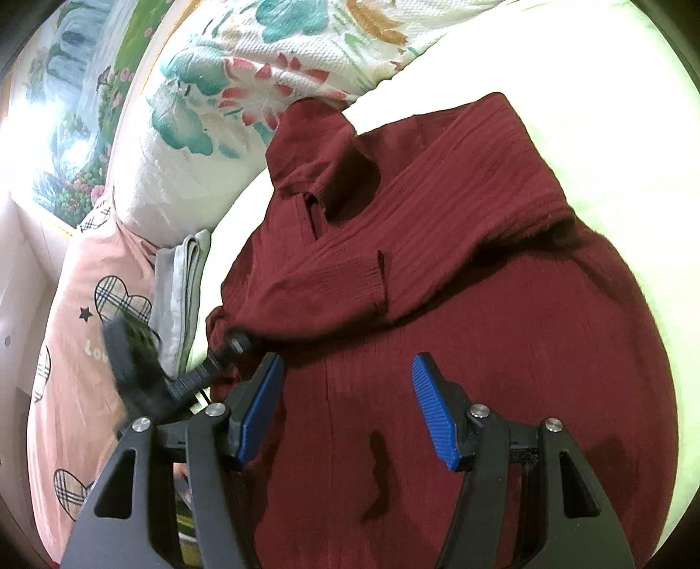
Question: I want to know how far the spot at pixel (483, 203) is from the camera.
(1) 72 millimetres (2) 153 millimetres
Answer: (2)

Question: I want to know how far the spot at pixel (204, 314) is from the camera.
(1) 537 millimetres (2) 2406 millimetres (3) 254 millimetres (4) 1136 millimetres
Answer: (1)

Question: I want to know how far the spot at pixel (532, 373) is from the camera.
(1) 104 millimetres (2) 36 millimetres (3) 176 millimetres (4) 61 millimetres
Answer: (1)

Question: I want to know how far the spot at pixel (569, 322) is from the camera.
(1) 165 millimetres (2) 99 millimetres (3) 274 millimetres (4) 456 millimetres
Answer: (2)

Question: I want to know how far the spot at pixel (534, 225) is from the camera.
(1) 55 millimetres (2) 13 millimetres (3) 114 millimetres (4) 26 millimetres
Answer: (3)

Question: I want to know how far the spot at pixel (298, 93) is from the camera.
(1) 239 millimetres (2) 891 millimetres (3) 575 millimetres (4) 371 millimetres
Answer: (4)

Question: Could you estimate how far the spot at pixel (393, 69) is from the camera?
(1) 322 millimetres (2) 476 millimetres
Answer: (1)

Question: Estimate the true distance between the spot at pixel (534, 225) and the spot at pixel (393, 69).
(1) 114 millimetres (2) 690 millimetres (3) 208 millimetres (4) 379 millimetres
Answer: (4)

